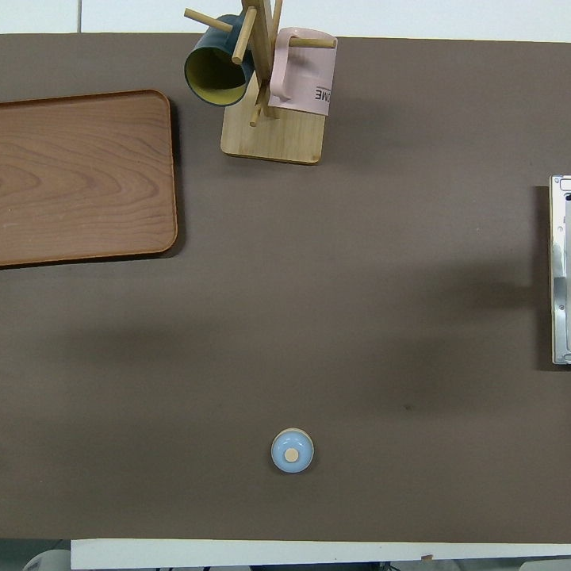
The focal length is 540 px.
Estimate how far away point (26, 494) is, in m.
0.814
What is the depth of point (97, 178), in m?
0.854
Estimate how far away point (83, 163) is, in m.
0.859
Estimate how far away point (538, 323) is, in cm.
84.7
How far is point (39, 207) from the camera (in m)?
0.851
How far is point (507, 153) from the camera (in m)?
0.877
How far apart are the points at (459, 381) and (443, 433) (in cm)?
8.3
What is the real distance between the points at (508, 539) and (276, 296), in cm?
50.9
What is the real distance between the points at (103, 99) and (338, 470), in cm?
69.5
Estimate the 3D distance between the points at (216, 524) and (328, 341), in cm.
32.2
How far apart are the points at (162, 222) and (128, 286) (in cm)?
11.4
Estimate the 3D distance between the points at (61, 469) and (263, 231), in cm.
47.2
